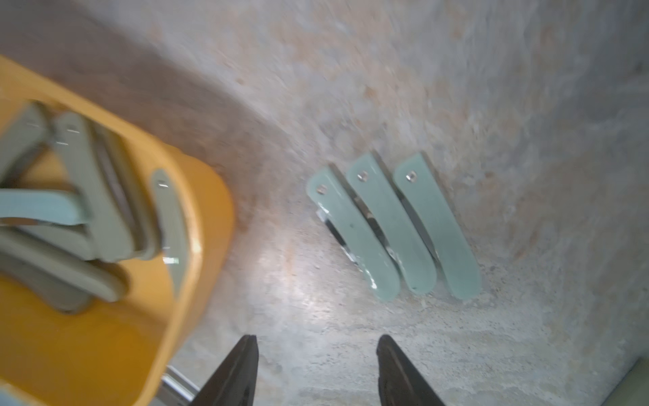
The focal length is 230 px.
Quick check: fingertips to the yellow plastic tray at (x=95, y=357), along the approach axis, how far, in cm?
approximately 4.4 centimetres

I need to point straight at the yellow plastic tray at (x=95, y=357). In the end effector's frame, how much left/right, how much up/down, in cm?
left 16.8 centimetres and down 8.0 centimetres

